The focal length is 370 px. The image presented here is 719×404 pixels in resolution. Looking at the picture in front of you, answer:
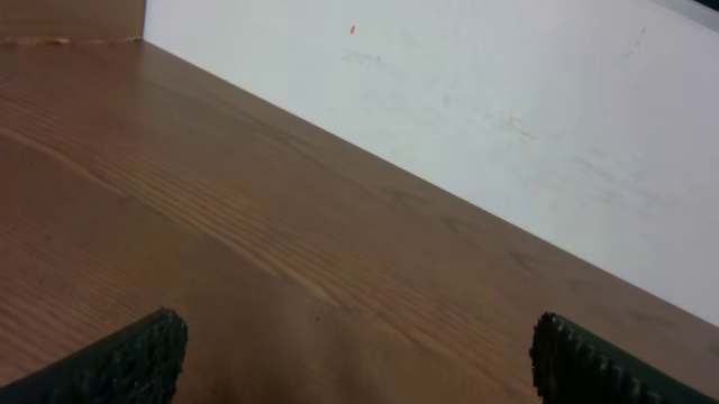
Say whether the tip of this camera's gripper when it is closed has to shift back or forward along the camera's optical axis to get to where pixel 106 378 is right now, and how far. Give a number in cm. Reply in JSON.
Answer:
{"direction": "back", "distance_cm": 2.7}

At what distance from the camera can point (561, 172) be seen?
560mm

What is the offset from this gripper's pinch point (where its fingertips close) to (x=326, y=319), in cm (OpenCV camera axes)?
(-2.9, 6.5, 21.1)

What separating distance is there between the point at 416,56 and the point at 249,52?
10.83 inches

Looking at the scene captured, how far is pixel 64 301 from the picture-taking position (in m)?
0.23

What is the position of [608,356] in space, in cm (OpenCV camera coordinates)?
(4.8, 3.0, 7.0)

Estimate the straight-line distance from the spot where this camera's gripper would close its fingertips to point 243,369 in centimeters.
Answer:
18.8

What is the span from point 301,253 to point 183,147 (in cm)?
20.0

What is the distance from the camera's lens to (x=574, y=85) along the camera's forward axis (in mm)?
509

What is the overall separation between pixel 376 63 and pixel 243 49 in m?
0.23

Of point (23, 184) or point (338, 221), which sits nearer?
point (23, 184)

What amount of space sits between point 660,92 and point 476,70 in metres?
0.24

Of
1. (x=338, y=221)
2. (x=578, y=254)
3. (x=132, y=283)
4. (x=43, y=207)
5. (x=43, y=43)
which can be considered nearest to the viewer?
(x=132, y=283)

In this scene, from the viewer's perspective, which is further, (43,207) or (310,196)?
(310,196)

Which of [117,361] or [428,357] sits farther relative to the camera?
[428,357]

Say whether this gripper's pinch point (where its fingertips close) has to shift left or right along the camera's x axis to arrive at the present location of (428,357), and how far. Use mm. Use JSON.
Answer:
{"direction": "right", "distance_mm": 59}

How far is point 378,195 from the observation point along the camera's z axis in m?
0.51

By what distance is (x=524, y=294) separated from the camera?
1.486 ft

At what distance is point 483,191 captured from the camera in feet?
1.98

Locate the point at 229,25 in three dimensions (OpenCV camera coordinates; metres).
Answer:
(-0.217, -0.289, 0.592)

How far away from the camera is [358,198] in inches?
19.20

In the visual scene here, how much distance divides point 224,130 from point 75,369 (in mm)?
469

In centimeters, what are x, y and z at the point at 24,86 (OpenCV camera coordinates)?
(-37.5, -12.8, 40.1)

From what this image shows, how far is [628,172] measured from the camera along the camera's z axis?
537mm

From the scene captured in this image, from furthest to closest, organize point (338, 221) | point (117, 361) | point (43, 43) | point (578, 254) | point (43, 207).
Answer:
point (578, 254) > point (43, 43) > point (338, 221) > point (43, 207) > point (117, 361)

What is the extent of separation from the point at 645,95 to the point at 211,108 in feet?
2.00

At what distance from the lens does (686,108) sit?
490mm
